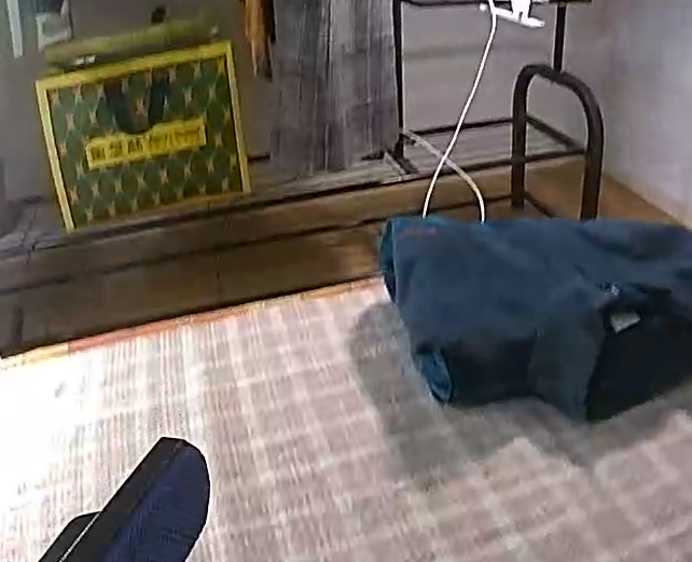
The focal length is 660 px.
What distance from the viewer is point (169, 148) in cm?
115.4

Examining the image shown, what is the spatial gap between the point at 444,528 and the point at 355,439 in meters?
0.119

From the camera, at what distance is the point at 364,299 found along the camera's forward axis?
73.3 cm

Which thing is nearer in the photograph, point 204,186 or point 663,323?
point 663,323

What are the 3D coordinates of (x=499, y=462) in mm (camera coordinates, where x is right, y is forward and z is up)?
(119, 508, -145)

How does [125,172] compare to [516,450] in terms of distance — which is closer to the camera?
[516,450]

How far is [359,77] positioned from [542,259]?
556 millimetres

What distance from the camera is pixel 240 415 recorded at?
0.586 metres

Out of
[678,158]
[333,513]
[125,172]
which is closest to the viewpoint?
[333,513]

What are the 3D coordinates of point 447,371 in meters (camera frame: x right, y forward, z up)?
(0.086, 0.562, -0.077)

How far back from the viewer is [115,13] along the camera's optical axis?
3.916 ft

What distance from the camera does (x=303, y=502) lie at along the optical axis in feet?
1.632

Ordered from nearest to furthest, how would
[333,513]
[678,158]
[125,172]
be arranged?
[333,513] → [125,172] → [678,158]

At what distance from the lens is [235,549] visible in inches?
18.25

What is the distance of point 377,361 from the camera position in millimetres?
637

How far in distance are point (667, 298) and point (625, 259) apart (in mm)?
75

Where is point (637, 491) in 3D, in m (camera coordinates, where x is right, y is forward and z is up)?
(0.216, 0.456, -0.162)

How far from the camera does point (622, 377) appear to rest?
542 mm

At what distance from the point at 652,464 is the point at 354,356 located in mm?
297

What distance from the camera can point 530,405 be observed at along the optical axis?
1.836 ft

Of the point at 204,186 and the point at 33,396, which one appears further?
the point at 204,186

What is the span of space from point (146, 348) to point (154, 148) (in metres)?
0.568

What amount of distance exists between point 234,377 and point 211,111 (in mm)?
663
